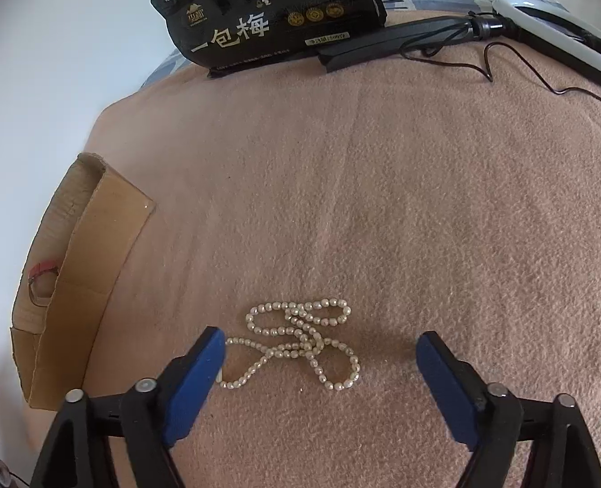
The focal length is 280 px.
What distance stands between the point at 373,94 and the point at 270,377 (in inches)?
8.33

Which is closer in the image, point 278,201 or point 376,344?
point 376,344

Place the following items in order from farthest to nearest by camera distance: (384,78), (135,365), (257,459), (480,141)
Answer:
(384,78) > (135,365) > (480,141) > (257,459)

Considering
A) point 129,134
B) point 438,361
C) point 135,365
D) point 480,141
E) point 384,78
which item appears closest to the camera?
point 438,361

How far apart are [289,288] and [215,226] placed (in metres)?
0.08

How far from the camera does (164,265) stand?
0.641 feet

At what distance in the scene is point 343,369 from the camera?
0.402 ft

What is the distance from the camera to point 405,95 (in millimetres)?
180

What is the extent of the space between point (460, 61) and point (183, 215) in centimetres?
27.7

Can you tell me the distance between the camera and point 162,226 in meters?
0.21

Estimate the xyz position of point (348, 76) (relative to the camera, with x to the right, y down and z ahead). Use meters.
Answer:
(0.041, -0.150, 0.211)

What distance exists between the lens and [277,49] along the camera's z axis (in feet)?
0.81

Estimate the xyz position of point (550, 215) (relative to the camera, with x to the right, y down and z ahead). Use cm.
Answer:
(14.2, -1.8, 10.8)

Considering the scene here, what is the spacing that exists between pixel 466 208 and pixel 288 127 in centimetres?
14.4

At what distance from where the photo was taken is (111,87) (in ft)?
1.48

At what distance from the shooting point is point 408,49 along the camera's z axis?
0.20m

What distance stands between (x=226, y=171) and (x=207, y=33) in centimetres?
19.3

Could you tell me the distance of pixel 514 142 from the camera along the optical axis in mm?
133

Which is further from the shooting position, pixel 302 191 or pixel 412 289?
pixel 302 191

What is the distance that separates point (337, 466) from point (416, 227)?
132 mm

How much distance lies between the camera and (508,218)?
0.390ft

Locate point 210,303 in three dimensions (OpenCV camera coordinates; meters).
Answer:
(-0.057, 0.037, 0.166)

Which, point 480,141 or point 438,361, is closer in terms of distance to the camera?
point 438,361
